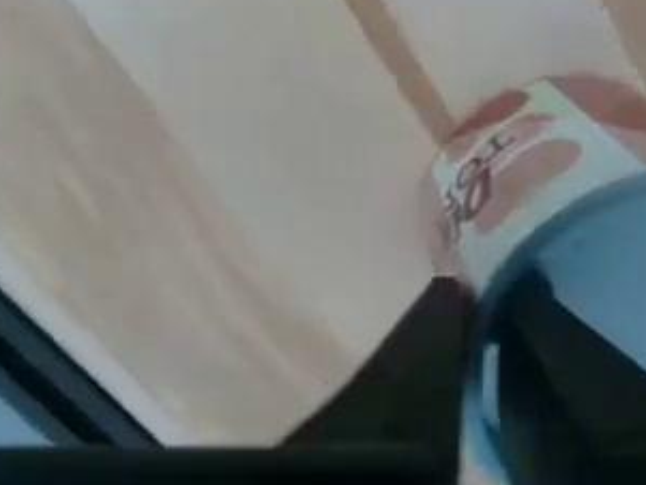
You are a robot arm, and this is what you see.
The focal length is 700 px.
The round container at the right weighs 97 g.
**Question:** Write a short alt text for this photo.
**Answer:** A blurry close-up from a gripper camera shows dark gripper parts at a container over a light surface with brown stripes.

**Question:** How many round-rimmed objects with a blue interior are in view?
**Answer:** Just one

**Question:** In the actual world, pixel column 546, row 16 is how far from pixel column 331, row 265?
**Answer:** The 3D distance between pixel column 546, row 16 and pixel column 331, row 265 comes to 2.6 in.

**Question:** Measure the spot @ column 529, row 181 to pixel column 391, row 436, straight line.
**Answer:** The distance of the spot @ column 529, row 181 from pixel column 391, row 436 is about 2.2 in.

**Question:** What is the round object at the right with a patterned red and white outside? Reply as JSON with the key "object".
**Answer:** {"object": "cup or similar round container"}

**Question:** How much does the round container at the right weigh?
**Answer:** The round container at the right weighs 97 g.

